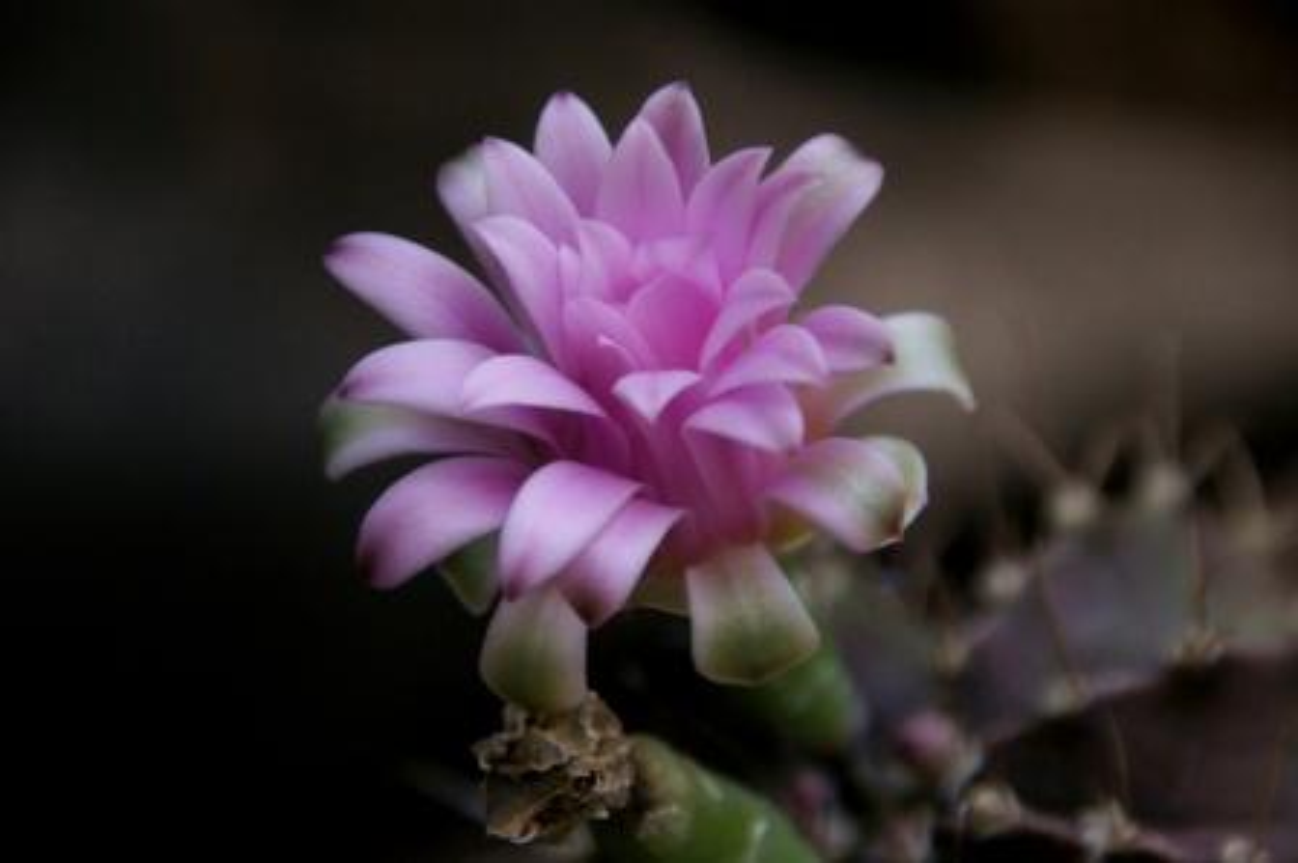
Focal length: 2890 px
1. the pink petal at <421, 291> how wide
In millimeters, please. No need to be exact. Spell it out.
five millimetres
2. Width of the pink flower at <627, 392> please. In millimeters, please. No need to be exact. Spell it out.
thirty-seven millimetres
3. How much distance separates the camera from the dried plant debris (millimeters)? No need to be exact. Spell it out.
one hundred seventy millimetres
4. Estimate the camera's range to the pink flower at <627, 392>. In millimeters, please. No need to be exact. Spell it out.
one hundred sixty-four millimetres
